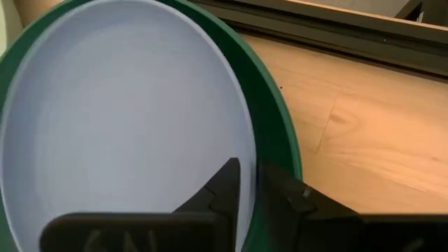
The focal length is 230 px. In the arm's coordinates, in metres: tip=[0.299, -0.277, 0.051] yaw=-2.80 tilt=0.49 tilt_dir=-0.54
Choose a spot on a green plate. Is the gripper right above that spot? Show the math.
Green plate: pixel (276, 133)
Where the gripper would land: (253, 162)
Error right in the picture ≈ 0.011 m
Error up in the picture ≈ 0.016 m
Picture right, in the arm's axes = (cos(yaw), sin(yaw)) = (cos(-2.80), sin(-2.80)) = (-0.942, -0.335)
Picture up, in the arm's axes = (-sin(yaw), cos(yaw)) = (0.335, -0.942)
Move = error right × picture right + error up × picture up = 0.011 × (-0.942, -0.335) + 0.016 × (0.335, -0.942) = (-0.005, -0.019) m
Target = tip + move = (0.299, -0.277) + (-0.005, -0.019) = (0.294, -0.296) m
Length of the move = √((-0.005)² + (-0.019)²) = 0.01965 m
Lined up (within 0.02 m)? 0.01965 < 0.02, so yes
